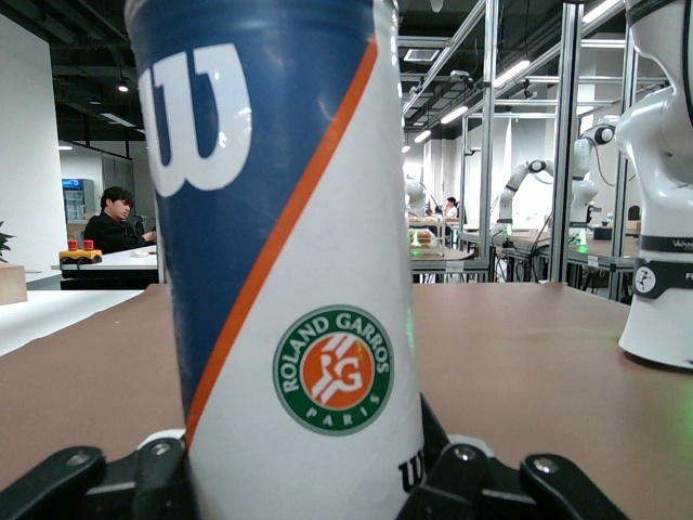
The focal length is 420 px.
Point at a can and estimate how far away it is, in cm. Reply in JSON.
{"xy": [271, 98], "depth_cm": 8.9}
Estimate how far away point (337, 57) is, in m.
0.09
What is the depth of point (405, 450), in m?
0.11
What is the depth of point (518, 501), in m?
0.10
